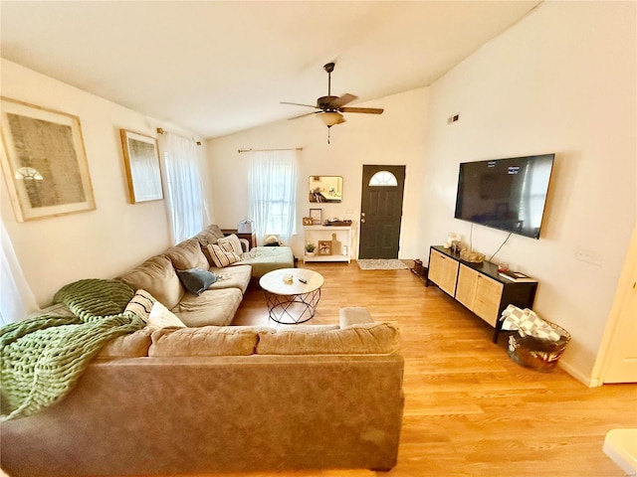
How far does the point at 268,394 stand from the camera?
121cm

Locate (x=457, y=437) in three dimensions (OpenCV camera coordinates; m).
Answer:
(0.90, 1.30, 1.62)

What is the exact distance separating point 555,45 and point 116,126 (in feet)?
13.7

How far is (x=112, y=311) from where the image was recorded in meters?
1.71

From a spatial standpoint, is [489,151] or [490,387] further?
[489,151]

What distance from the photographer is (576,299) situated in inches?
83.4

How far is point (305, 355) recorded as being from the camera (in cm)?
121

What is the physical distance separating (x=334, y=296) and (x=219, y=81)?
9.59 feet

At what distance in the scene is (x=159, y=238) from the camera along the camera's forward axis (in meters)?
3.14

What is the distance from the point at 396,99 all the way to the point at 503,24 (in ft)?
6.72

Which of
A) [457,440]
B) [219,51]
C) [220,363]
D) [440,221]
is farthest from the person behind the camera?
[440,221]

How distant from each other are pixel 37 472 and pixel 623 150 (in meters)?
4.18

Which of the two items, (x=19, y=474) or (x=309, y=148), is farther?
(x=309, y=148)

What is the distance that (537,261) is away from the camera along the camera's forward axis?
247cm

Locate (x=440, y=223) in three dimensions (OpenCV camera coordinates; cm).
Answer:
(207, -26, 423)

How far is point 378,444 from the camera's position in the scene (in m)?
1.33

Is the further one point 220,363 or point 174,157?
point 174,157

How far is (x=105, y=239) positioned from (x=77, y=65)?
132 centimetres

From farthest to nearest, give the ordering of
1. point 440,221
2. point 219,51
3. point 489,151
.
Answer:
point 440,221, point 489,151, point 219,51

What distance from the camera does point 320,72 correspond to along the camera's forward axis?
9.30ft

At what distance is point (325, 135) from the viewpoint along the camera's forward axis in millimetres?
4820

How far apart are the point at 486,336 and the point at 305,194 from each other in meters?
3.71

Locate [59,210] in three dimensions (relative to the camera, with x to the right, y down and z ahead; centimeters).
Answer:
(-184, -20, 177)
